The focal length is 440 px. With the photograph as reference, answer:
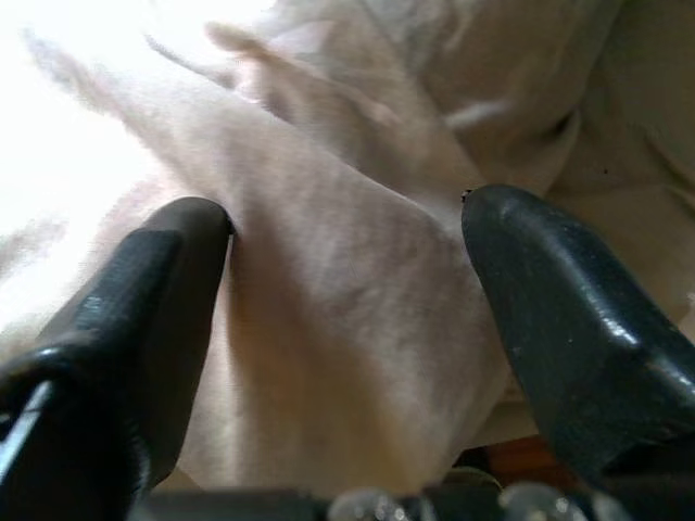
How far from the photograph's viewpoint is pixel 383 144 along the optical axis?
0.109 m

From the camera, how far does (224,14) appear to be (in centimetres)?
10.6

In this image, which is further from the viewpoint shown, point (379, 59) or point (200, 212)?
point (379, 59)

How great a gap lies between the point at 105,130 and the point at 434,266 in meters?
0.091

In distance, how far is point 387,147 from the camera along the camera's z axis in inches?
4.31

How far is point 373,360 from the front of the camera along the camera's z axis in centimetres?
10.0

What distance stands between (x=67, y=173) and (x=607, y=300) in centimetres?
12.3

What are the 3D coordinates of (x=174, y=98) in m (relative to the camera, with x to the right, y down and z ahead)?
(-0.041, -0.038, 0.105)

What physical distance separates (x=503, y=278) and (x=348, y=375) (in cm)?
4.2

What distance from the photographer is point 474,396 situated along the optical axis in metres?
0.100

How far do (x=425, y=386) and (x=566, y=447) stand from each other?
0.038 meters

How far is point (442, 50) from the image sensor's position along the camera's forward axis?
0.115 meters

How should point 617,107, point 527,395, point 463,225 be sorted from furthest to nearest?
point 617,107 > point 463,225 > point 527,395

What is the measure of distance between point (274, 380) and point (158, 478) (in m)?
0.036

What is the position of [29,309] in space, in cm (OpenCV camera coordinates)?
(-7.1, 1.2, 9.9)

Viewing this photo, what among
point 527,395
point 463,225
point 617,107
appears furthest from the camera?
point 617,107

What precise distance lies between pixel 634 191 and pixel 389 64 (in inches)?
6.22

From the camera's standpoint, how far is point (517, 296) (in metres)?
0.076

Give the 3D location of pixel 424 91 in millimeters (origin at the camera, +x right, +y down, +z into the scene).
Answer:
(22, -44, 116)

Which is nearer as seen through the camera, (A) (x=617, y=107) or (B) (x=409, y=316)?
(B) (x=409, y=316)

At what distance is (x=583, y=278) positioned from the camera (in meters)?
0.060

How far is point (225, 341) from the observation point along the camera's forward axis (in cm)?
9.7

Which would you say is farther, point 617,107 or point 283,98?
point 617,107
